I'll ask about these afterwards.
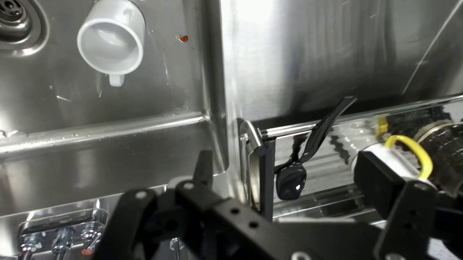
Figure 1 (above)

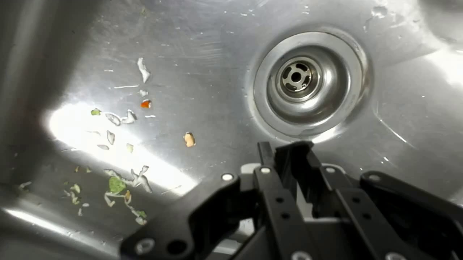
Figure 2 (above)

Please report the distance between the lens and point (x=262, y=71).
10.3 in
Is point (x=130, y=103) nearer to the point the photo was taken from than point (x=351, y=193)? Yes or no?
no
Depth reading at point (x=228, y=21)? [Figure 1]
12.2 in
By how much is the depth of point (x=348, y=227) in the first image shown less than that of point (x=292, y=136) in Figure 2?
7.8 in
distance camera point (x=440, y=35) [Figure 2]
9.7 in
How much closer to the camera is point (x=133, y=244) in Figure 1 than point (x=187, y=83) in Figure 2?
7.1 in
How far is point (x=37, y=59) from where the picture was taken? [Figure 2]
9.7 in
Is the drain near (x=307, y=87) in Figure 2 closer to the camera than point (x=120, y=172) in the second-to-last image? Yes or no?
yes
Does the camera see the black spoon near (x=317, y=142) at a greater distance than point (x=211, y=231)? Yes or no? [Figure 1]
yes
